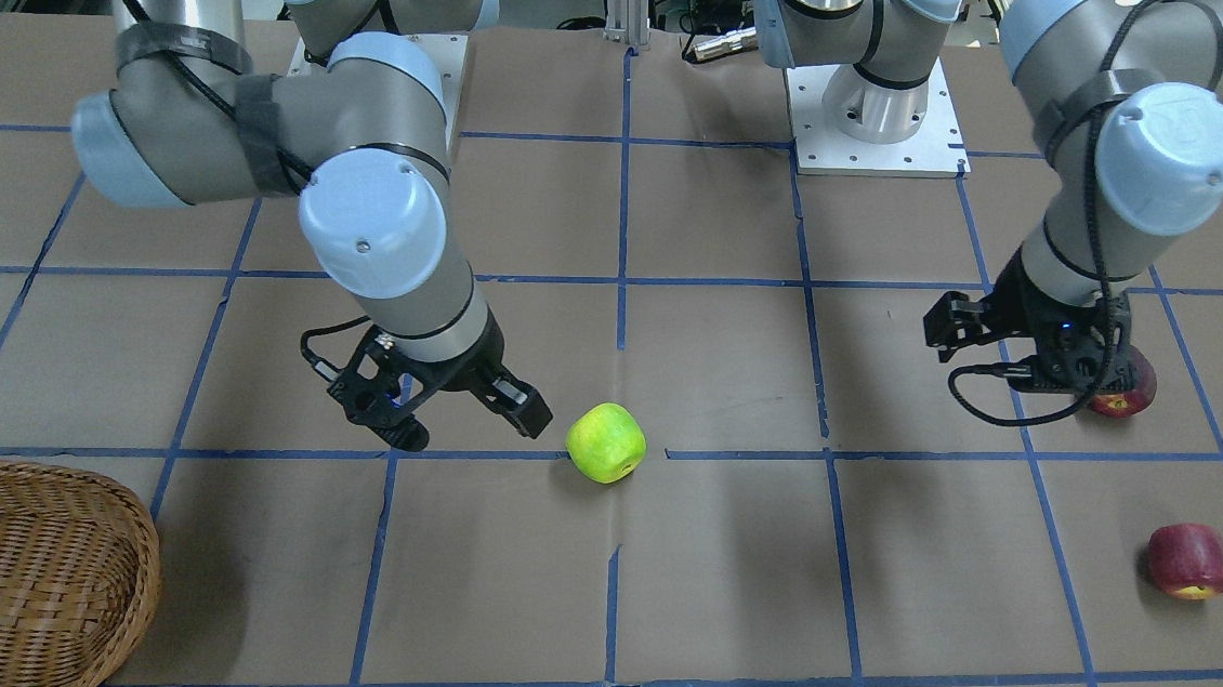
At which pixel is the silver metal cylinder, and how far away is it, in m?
(723, 43), 1.175 m
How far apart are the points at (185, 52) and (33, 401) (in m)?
0.616
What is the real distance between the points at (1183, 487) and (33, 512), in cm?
124.2
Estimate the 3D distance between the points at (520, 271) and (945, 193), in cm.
60.7
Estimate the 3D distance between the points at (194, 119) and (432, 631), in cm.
51.3
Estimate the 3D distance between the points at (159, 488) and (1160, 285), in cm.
123.8
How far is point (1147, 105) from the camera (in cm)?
42.4
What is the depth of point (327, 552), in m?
0.786
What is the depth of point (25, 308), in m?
0.909
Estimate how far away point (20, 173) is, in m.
1.007
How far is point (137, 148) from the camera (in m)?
0.468
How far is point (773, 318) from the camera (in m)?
0.953
